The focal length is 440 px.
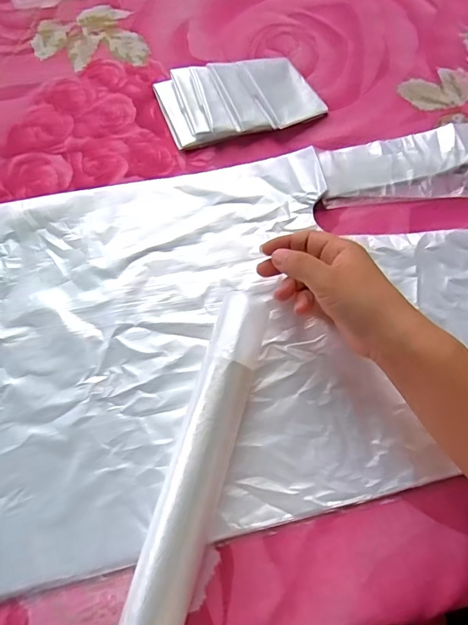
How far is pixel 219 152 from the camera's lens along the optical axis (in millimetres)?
428

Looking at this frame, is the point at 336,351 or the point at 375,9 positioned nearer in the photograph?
the point at 336,351

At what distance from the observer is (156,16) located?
487 mm

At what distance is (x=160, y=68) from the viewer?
0.46 meters

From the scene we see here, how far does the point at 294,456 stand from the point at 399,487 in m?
0.08

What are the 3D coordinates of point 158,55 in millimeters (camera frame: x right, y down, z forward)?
(-80, -272, 469)

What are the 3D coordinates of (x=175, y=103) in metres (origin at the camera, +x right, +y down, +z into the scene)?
(-0.058, -0.207, 0.438)

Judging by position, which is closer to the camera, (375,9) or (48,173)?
(48,173)

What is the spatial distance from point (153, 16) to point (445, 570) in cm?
58.7

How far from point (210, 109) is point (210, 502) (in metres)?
0.35

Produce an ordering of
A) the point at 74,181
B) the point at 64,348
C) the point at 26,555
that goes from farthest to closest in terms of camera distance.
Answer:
the point at 74,181
the point at 64,348
the point at 26,555

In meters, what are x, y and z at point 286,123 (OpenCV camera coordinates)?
(0.051, -0.185, 0.432)

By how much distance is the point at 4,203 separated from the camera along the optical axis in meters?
0.40

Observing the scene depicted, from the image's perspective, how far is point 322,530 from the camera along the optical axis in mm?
320

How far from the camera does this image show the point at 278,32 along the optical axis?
0.48 m

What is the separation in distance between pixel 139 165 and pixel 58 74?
0.14 m

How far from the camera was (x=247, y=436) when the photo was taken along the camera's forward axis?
1.118 feet

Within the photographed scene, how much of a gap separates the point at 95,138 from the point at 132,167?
0.05 m

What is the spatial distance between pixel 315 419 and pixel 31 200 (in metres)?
0.31

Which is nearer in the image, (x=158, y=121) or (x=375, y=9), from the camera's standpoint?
(x=158, y=121)

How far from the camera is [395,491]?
32.9 cm

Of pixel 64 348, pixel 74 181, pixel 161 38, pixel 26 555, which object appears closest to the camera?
pixel 26 555

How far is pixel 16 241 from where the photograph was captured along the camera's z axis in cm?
38.3
